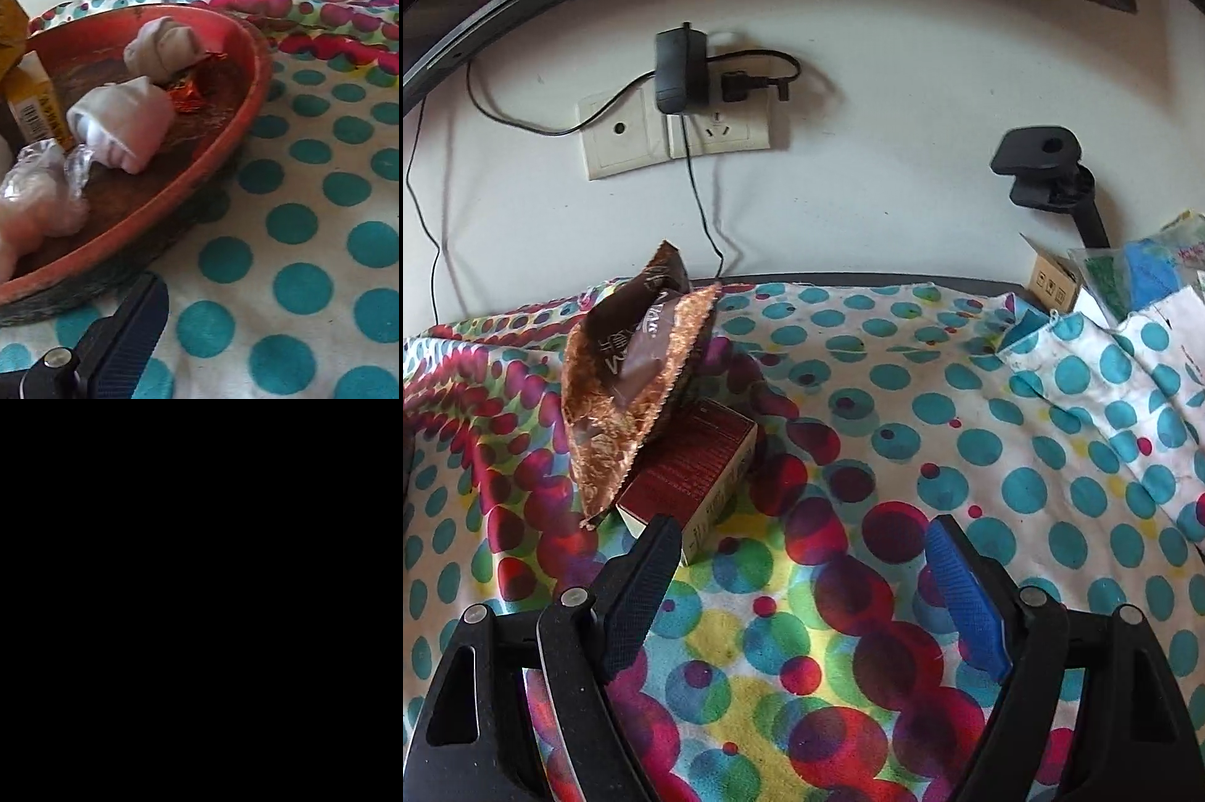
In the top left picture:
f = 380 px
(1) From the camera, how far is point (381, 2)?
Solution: Point (381, 2) sits about 358 millimetres away.
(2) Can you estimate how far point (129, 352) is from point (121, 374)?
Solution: About 7 millimetres, straight-line.
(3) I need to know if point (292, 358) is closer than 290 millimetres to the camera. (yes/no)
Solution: Yes.
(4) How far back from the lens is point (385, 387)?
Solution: Roughly 113 millimetres.
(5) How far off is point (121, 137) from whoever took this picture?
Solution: I'd say 195 millimetres.
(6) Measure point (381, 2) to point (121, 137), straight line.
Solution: Approximately 349 millimetres.
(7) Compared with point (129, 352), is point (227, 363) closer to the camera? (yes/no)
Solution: No.
